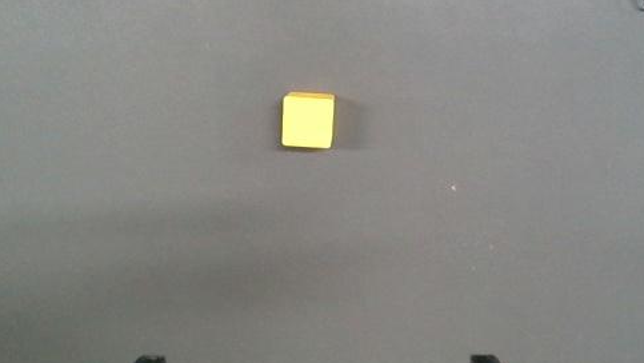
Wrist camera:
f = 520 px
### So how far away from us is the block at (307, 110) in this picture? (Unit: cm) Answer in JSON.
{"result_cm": 51.9}

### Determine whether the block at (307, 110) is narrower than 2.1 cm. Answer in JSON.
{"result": false}

